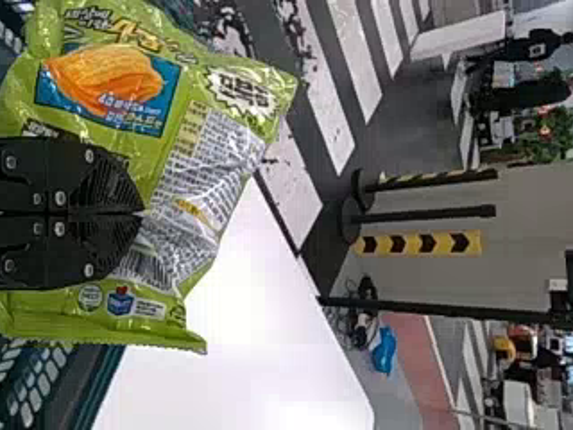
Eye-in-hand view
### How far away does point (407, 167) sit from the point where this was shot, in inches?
159.1 in.

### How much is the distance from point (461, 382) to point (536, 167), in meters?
Estimated: 4.159 m.

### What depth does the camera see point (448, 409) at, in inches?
Close to 194.6 in.

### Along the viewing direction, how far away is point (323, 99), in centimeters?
Its depth is about 253.0 cm.

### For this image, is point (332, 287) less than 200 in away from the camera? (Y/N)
Y

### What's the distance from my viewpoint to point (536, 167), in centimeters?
About 270.5 cm.

